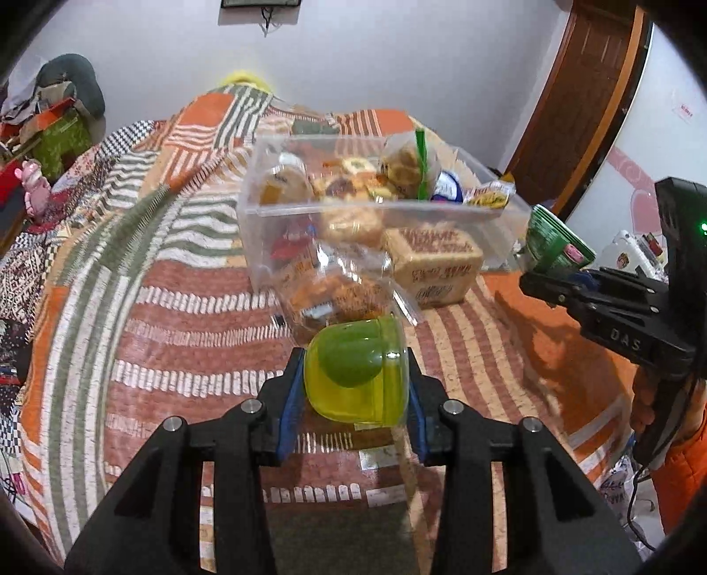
Prompt: Kindly provide the distance between the spot at pixel (x=286, y=297) and the spot at pixel (x=377, y=363). I need it in inches. A rough figure will do. Leave out the unit.
Response: 4

Prompt: whats closer to the camera the spot at pixel (x=286, y=297) or the spot at pixel (x=377, y=363)
Response: spot at pixel (x=377, y=363)

Prompt: Which is at less depth: the spot at pixel (x=554, y=161) or the spot at pixel (x=292, y=261)?
Response: spot at pixel (x=292, y=261)

